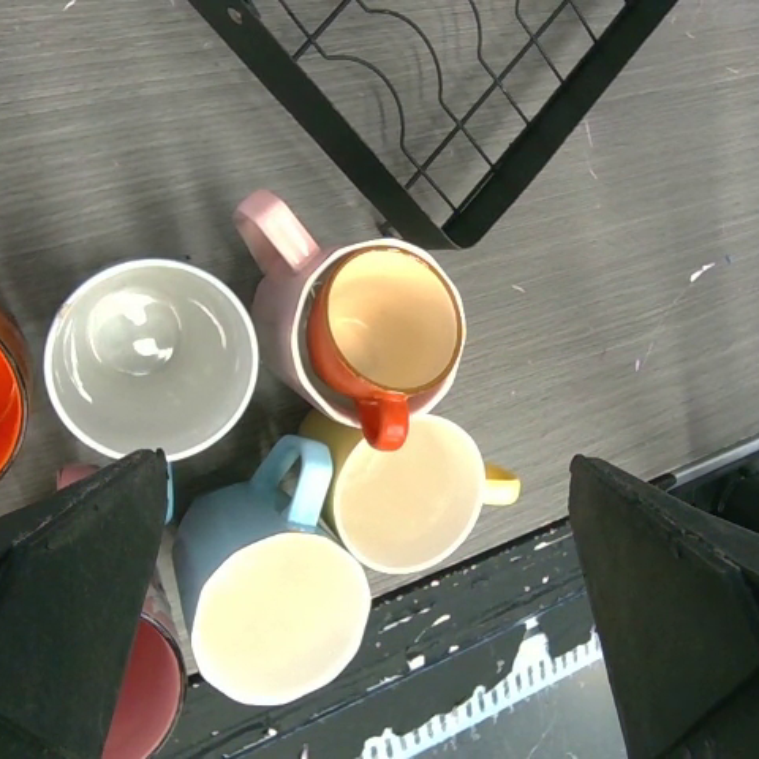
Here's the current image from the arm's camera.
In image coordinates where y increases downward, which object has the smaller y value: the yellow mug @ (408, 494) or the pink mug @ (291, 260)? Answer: The pink mug
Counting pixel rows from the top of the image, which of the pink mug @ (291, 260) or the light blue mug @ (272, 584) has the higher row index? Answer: The light blue mug
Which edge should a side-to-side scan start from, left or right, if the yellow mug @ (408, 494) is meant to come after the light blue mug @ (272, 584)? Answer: Left
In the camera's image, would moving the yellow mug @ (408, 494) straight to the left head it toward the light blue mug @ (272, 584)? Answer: Yes
